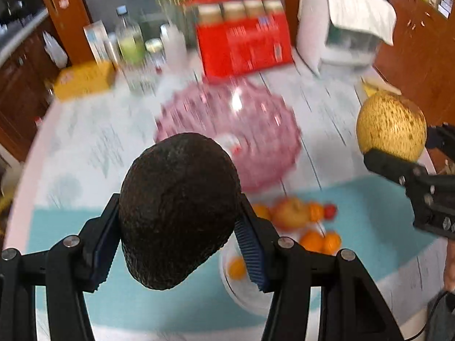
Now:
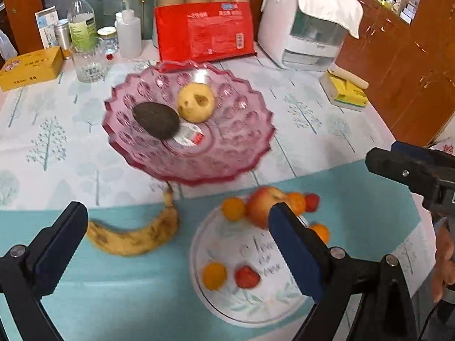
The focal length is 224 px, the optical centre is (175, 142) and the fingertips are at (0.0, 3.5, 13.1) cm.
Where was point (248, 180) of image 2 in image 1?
[276, 190]
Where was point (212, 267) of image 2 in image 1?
[236, 262]
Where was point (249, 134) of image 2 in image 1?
[279, 148]
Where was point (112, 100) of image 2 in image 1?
[161, 118]
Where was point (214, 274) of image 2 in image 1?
[238, 267]
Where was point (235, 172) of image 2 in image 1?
[265, 183]
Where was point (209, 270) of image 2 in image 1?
[234, 264]
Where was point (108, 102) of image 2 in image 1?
[159, 120]
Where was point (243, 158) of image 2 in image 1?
[273, 170]
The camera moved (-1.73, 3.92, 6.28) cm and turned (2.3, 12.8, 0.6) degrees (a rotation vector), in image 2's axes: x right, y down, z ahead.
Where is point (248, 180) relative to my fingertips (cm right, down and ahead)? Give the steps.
Match in image 1: (276, 190)
Lens distortion: too large to triangulate
Depth ~ 35.0 cm
Right of the camera ~ 11.9 cm
Down from the camera ~ 6.3 cm
Offset = (right, down, depth) - fingertips = (11.9, 6.3, 35.0) - (0.0, 3.5, 13.1) = (11.9, 2.8, 21.9) cm
Between the fingers? no
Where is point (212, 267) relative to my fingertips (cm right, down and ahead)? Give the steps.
Match in image 1: (236, 262)
Lens distortion: too large to triangulate
Depth ~ 24.3 cm
Right of the camera ~ 4.5 cm
Down from the camera ~ 15.5 cm
Offset = (right, down, depth) - fingertips = (4.5, 15.5, 24.3) - (0.0, 3.5, 13.1) = (4.5, 12.0, 11.2) cm
Between the fingers? no
